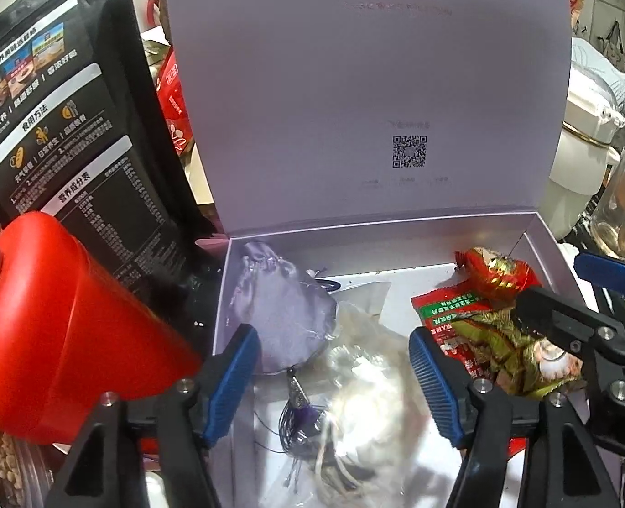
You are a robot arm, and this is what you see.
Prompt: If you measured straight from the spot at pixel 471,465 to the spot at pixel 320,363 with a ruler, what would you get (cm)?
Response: 11.9 centimetres.

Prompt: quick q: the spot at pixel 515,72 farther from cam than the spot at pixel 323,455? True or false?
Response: False.

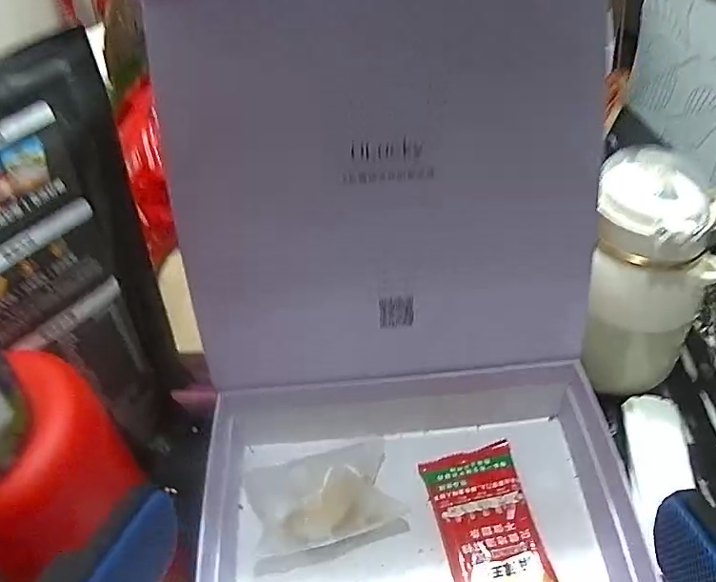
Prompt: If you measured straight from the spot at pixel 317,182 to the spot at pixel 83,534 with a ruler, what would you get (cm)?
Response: 19.1 centimetres.

